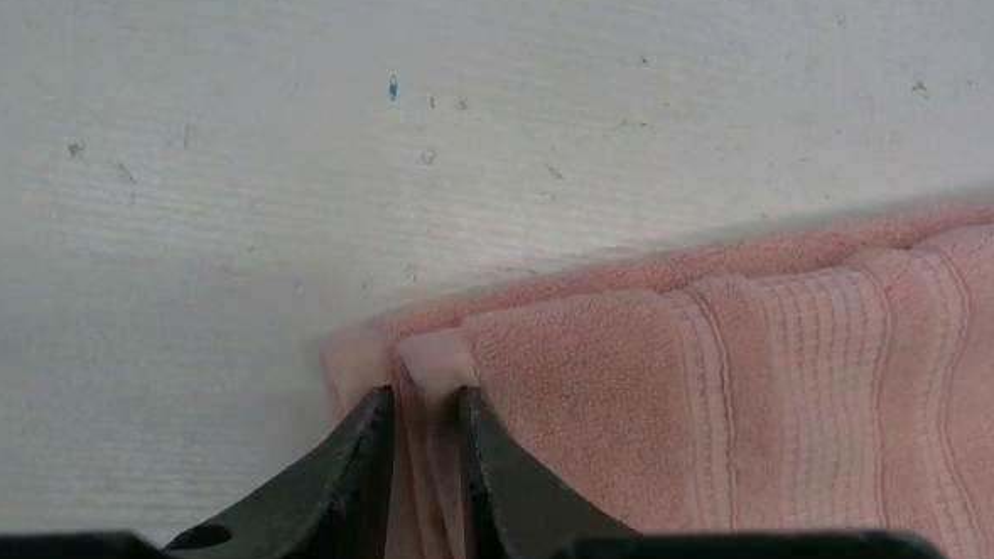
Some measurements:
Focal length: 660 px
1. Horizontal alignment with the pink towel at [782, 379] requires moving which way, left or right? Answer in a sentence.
Horizontally, the pink towel is offset from the gripper to the right.
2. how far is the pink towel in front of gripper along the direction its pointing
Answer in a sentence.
Depth-wise, along the approach, the pink towel lies in front of the fingers by 13 millimetres.
